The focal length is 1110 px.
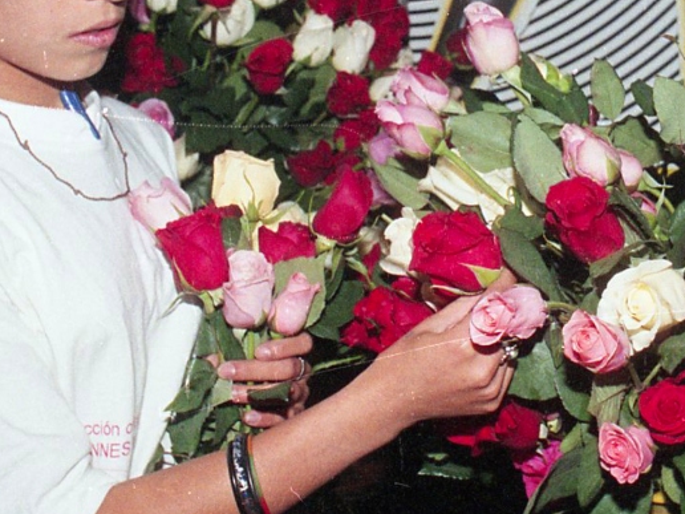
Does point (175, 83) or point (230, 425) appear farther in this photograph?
point (175, 83)

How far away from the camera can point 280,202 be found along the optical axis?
4.52 feet

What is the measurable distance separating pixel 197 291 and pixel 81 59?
25 cm

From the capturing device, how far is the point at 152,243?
1.17 meters

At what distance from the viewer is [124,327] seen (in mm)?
1071

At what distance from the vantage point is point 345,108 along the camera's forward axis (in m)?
1.52

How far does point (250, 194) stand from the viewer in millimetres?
1094

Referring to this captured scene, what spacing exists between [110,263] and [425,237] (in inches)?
13.8

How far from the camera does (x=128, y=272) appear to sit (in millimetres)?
1113

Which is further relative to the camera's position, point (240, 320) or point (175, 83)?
point (175, 83)

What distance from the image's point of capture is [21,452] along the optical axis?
923 millimetres

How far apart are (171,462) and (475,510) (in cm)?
73

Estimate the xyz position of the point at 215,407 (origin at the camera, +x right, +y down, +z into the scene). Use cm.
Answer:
(-12, 14, 111)

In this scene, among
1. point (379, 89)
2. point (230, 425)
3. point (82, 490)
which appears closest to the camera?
point (82, 490)

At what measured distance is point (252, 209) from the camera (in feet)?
3.58

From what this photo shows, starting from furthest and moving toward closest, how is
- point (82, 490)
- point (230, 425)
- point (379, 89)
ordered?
point (379, 89), point (230, 425), point (82, 490)

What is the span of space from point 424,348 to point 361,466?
0.58 meters

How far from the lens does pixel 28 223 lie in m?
1.04

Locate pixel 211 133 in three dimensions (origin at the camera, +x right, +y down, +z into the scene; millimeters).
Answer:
(-176, -170, 1543)

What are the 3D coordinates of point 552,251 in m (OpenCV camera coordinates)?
(0.19, 0.00, 0.97)

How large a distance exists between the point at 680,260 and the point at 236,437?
437 mm

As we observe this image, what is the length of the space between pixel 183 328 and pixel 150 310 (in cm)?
4

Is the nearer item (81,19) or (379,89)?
(81,19)
